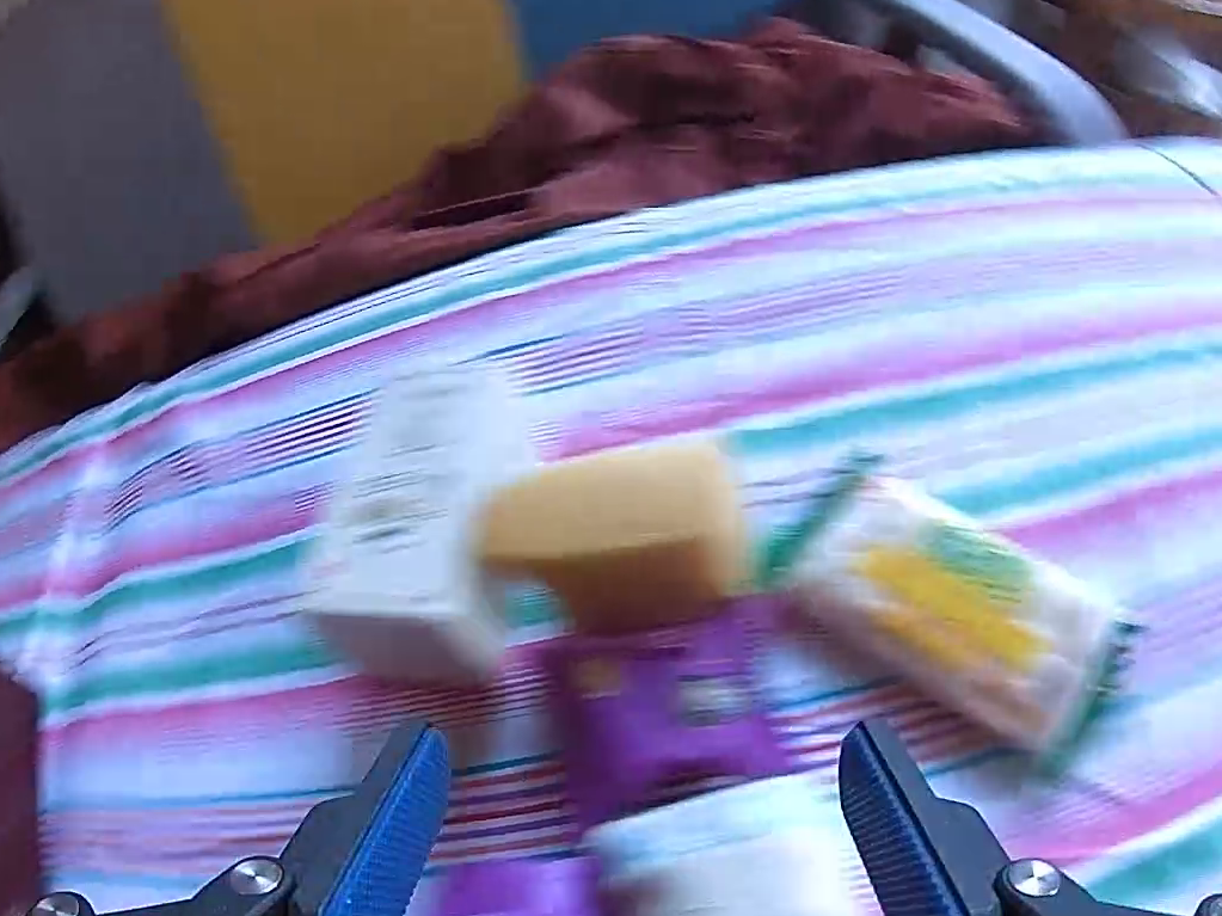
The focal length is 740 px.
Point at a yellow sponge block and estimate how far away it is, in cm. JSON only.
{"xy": [634, 536], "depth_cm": 18.3}
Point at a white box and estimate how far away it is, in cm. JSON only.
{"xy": [403, 596], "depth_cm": 18.9}
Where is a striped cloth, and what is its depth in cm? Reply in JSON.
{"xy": [1192, 369], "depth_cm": 24.0}
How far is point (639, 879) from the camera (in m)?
0.153
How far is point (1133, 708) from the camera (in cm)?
17.8
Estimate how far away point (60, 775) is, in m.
0.228
